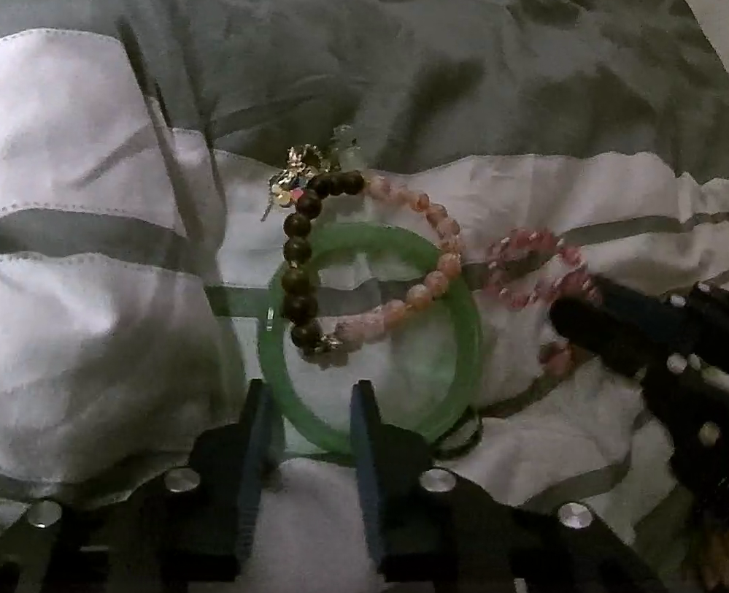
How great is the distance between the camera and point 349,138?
0.159 meters

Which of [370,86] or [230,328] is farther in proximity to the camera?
[370,86]

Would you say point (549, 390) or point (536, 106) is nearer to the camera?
point (549, 390)

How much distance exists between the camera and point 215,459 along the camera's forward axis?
81 mm

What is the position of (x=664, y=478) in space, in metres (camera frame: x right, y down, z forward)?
(0.150, 0.088, 0.172)

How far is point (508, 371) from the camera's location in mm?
161

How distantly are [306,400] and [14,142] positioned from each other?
0.320ft

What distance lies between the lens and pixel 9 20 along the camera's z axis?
0.059m

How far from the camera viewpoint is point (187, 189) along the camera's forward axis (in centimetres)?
11.2

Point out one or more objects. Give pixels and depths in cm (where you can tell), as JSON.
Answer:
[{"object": "duvet", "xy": [25, 258], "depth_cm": 5.5}, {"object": "bangle", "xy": [459, 315]}]

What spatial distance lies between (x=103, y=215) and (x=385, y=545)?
7.5cm

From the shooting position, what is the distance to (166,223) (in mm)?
84

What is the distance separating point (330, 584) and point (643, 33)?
0.565 m

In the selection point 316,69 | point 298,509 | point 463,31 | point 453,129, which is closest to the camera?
point 298,509

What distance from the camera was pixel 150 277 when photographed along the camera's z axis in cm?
7.5

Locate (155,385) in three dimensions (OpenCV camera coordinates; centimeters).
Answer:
(-3.9, 1.7, 7.7)

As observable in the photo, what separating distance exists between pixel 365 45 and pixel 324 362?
137 millimetres

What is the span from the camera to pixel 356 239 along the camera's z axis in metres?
0.141
